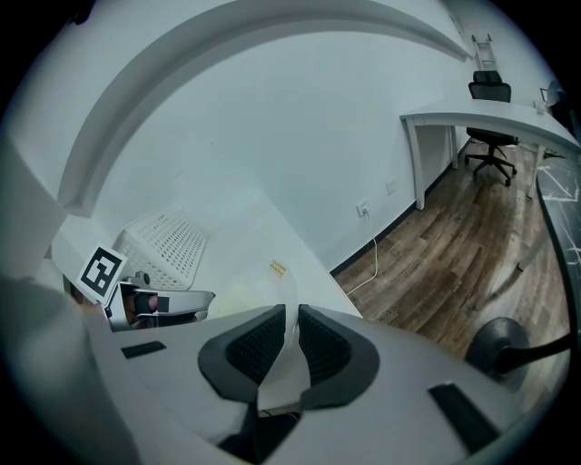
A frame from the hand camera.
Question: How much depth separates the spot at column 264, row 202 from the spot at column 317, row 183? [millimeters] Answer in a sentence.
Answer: From the viewpoint, the spot at column 317, row 183 is farther than the spot at column 264, row 202 by approximately 155 millimetres.

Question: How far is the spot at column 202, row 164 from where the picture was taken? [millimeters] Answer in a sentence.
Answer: From where the picture was taken, the spot at column 202, row 164 is about 426 millimetres away.

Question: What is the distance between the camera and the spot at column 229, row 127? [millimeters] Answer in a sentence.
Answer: As far as I can tell, the spot at column 229, row 127 is 395 millimetres from the camera.

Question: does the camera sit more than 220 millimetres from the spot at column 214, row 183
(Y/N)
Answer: Y

